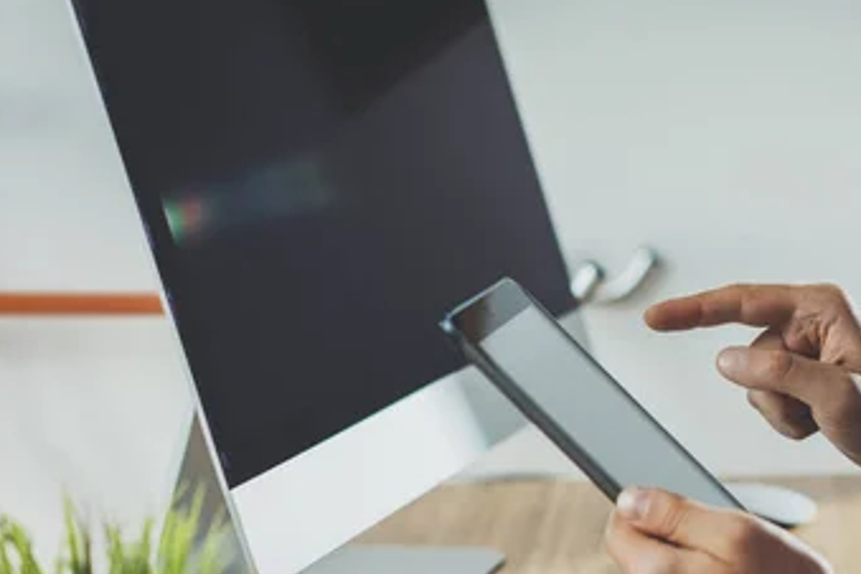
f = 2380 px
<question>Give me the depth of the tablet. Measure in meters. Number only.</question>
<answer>1.37</answer>
